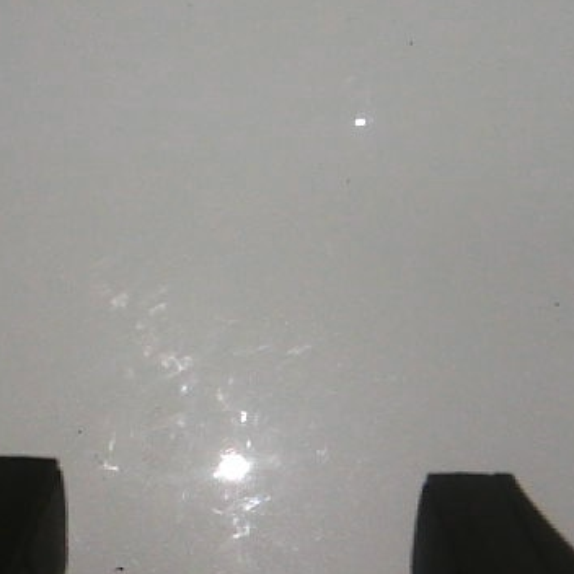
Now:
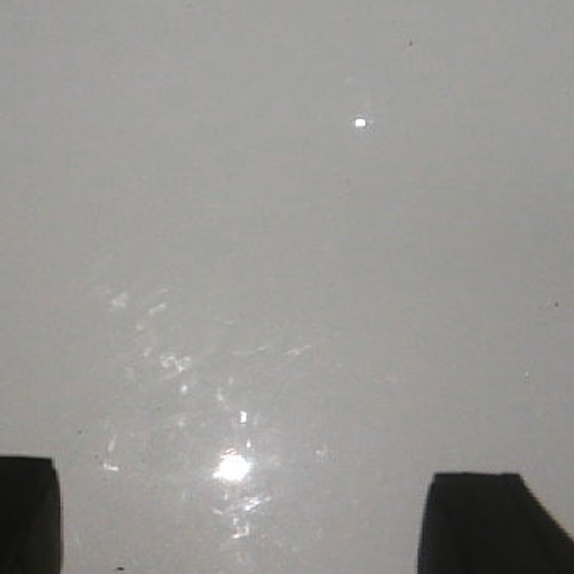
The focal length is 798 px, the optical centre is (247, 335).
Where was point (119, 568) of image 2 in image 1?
[120, 568]
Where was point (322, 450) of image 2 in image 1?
[321, 450]
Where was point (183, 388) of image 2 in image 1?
[183, 388]
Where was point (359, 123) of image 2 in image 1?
[360, 122]
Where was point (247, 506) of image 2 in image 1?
[247, 506]
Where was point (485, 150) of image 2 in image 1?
[485, 150]
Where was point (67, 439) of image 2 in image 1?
[68, 439]
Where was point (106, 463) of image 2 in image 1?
[107, 463]
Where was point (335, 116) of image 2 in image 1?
[336, 115]
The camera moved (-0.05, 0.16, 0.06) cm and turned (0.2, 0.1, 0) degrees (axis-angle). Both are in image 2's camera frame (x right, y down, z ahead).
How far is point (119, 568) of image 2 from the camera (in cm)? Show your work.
Match in image 1: (120, 568)
Lens distortion: small
With the camera's turn undone = (120, 568) rotated by (-0.2, -0.1, 0) degrees = (118, 571)
Shift in y = 571 - 568 = 3 px, too small to triangulate
Depth ~ 32.3 cm
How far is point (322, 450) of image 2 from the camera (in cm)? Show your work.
Match in image 1: (321, 450)
Lens distortion: small
With the camera's turn undone = (321, 450) rotated by (-0.2, -0.1, 0) degrees = (320, 453)
Shift in y = 453 - 450 = 3 px, too small to triangulate
Depth ~ 34.8 cm
